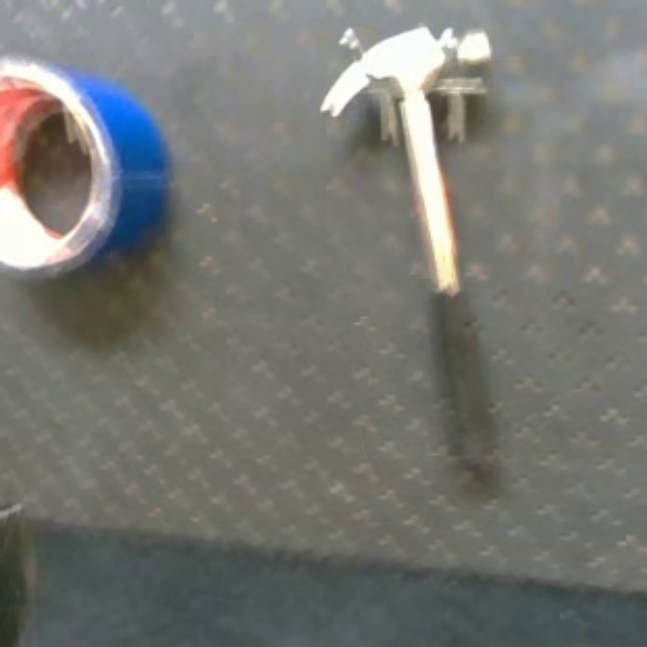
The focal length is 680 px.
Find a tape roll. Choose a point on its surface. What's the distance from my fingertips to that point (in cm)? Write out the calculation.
Where the fingertips would meet: pixel (358, 513), depth ≈ 9.9 cm
Tape roll: pixel (11, 98), depth ≈ 30.0 cm
Ahead = object depth − fingertip depth = 30.0 − 9.9 = 20.1 cm
Right of the fingertips ≈ -15.3 cm
Down from the fingertips ≈ -12.2 cm
Straight-line distance = √(ahead² + right² + down²) = √(20.1² + (-15.3)² + (-12.2)²) = 28.1 cm
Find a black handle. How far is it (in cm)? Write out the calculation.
Pixel: (464, 379)
Opposite edges: (451, 294), (479, 485)
Size in pixels = √((479 − 451)² + (485 − 294)²) = 193 px
Actual size ≈ 9.6 cm
Distance = focal length × actual size / size in pixels = 680 × 9.6 / 193 = 33.8 cm
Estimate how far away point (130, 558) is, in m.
0.374
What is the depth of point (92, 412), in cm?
37.2
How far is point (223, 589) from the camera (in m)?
0.351
